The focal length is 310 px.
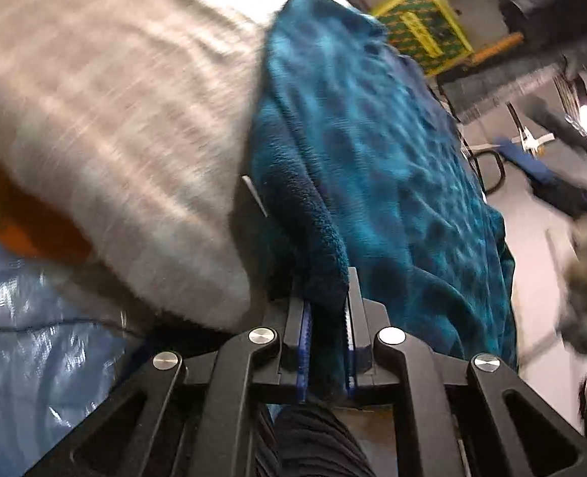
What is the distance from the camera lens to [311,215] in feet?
0.376

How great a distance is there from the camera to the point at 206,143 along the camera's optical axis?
18.1 cm

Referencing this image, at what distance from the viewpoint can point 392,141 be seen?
31.0 cm

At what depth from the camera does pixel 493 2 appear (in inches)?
34.50

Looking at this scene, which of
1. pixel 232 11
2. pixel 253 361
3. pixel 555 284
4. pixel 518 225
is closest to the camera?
pixel 253 361

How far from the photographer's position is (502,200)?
5.612ft

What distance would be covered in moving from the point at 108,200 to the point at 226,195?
2.76 inches

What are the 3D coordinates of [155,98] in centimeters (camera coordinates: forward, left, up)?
(16.8, 9.0, 8.5)

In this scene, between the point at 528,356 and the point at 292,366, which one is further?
the point at 528,356

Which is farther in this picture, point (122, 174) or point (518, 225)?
point (518, 225)

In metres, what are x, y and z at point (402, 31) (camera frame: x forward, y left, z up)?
(0.939, -0.412, 0.793)

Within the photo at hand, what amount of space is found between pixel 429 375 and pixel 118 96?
0.203m

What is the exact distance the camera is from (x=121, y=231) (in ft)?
0.469

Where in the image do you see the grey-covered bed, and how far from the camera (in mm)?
(86, 80), 142 mm

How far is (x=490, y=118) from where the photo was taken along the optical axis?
1457 mm

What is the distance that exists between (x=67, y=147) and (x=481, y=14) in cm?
157.2

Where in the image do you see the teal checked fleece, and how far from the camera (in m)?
(373, 141), 0.280 m

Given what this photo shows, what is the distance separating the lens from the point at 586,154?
180 mm

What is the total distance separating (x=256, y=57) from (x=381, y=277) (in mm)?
214
